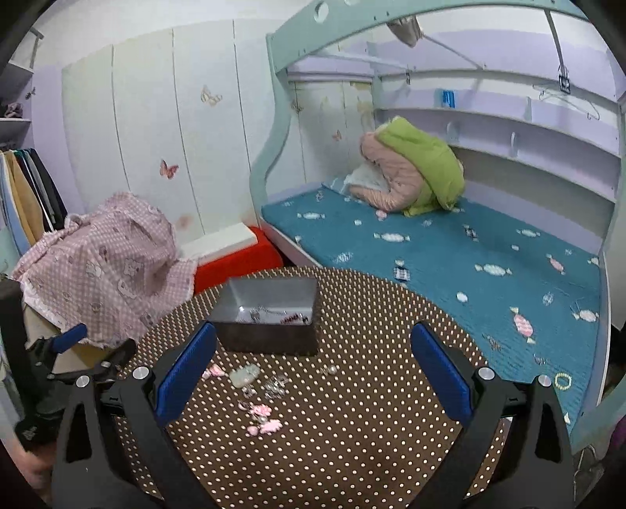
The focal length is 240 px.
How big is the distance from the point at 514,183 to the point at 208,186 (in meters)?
1.920

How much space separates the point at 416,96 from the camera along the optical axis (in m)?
1.377

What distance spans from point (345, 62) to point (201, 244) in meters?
1.665

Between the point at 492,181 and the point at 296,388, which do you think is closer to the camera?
the point at 296,388

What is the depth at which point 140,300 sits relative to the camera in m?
0.730

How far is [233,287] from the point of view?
36.9 centimetres

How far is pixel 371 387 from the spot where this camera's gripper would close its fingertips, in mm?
189

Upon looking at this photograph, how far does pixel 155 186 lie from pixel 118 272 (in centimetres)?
73.4

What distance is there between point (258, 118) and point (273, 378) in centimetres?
152.2

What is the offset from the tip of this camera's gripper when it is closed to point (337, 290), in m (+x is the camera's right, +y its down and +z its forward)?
(0.042, 0.024, 0.288)

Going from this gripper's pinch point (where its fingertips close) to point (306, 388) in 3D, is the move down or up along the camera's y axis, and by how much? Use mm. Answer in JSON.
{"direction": "down", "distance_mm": 127}

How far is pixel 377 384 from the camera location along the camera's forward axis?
10.08 inches

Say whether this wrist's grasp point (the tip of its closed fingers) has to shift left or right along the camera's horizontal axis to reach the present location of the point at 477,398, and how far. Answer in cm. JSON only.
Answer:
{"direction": "right", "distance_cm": 5.2}

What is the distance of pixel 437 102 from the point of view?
1.216 meters

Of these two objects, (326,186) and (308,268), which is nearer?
(308,268)

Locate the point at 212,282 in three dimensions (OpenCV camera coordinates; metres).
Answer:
(-0.563, 0.154, 1.273)

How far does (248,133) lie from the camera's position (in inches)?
53.78

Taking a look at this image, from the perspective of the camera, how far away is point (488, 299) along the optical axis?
0.662m

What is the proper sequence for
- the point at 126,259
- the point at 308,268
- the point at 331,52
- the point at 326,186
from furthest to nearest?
the point at 326,186 → the point at 331,52 → the point at 126,259 → the point at 308,268

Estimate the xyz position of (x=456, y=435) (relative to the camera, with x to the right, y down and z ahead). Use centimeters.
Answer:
(15.5, 19.5, 17.1)

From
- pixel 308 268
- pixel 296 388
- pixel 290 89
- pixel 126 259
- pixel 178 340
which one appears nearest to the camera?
pixel 296 388

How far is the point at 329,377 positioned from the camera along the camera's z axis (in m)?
0.276

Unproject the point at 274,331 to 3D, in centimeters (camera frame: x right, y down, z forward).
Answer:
(-4.7, 9.3, 28.5)

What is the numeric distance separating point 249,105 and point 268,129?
0.214 meters

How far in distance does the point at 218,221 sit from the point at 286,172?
571 millimetres

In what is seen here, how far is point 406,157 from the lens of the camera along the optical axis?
1.181 metres

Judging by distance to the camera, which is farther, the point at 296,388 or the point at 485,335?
the point at 485,335
